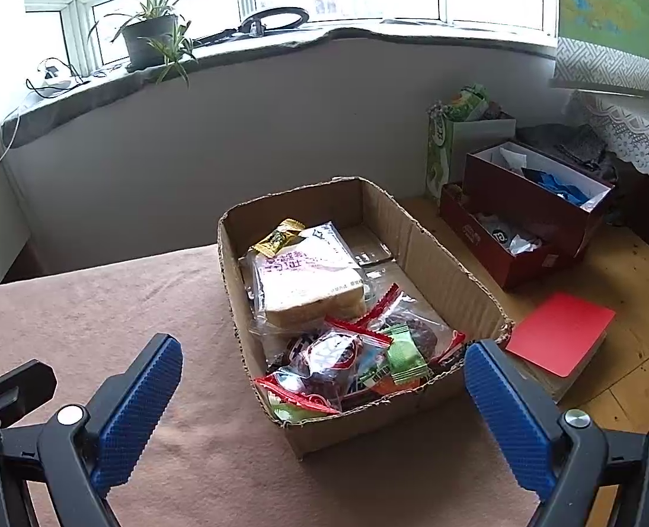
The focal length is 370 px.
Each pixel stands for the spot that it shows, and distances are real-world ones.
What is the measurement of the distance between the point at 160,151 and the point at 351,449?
0.75 m

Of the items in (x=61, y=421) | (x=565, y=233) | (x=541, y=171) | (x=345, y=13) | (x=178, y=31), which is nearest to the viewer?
(x=61, y=421)

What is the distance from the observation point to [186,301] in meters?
0.36

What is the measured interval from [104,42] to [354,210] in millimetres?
1470

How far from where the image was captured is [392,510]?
0.19m

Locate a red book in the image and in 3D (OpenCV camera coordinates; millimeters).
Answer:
[562, 333], at (397, 123, 512)

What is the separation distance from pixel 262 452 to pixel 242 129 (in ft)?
2.29

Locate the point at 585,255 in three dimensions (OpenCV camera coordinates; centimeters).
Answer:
(62.2, -0.8, 71.2)

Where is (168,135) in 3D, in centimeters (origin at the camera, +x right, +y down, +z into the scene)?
(-34.9, -28.2, 72.7)

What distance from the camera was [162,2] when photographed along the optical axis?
61.6 cm

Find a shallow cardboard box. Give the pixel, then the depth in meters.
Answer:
(443, 267), 0.293 meters

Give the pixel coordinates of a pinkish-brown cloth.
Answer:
(176,315)

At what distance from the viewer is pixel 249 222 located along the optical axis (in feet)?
1.28

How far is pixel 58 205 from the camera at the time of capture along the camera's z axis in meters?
0.75

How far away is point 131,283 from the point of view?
387mm

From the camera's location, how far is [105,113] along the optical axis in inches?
25.83

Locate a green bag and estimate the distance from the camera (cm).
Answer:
(449, 143), 78.4 cm

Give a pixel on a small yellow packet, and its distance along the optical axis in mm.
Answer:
(280,238), 336 mm

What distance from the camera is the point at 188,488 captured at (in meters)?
0.21

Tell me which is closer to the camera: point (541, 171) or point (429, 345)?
point (429, 345)

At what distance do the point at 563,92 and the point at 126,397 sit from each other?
4.029 ft
